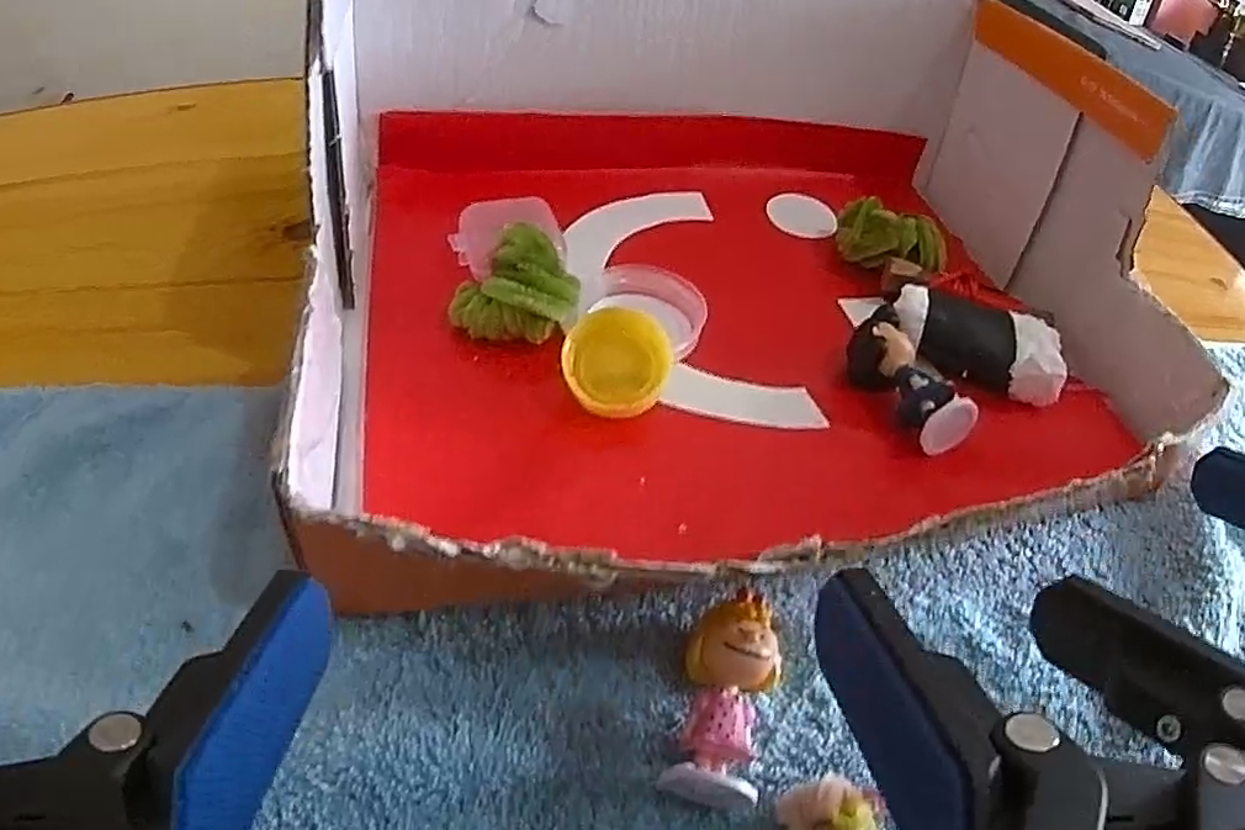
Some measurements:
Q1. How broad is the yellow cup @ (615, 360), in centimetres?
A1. 3.1 cm

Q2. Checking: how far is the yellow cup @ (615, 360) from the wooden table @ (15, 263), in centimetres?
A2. 25.9 cm

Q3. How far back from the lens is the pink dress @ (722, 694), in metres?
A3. 0.151 m

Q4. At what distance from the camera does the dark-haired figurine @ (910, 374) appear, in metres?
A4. 0.217 m

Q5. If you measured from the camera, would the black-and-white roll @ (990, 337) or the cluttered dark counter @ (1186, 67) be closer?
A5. the black-and-white roll

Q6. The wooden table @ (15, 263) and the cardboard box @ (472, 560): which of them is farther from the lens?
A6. the wooden table

